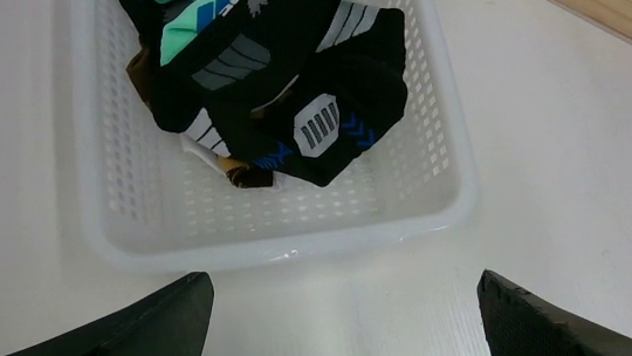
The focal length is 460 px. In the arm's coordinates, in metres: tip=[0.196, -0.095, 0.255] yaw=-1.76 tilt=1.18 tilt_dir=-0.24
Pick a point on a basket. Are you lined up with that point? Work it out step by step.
Basket: pixel (160, 212)
Spot straight below the gripper: (307, 336)
Gap right in the image: about -0.122 m
Gap up in the image: about 0.094 m
Image right, in the arm's axes = (cos(yaw), sin(yaw)) = (cos(-1.76), sin(-1.76)) = (-0.188, -0.982)
Image up, in the arm's axes = (-sin(yaw), cos(yaw)) = (0.982, -0.188)
Move = gap right * image right + gap up * image up = -0.122 * (-0.188, -0.982) + 0.094 * (0.982, -0.188) = (0.115, 0.102) m
Target = tip + move = (0.196, -0.095) + (0.115, 0.102) = (0.311, 0.007) m
Distance to move = sqrt(0.115^2 + 0.102^2) = 0.154 m
Lined up (within 0.02 m)? 0.154 >= 0.02, so no
